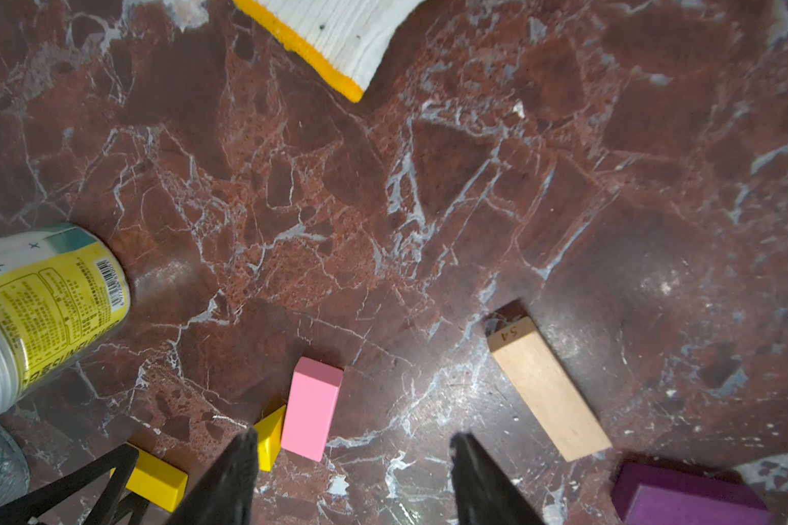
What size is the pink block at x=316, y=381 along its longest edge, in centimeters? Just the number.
6.3
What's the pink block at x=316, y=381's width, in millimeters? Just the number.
30
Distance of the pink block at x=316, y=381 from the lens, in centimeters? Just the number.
20.5
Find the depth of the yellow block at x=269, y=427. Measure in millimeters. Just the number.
222
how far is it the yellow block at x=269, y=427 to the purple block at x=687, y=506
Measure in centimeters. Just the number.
23.5
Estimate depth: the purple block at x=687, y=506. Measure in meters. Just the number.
0.180
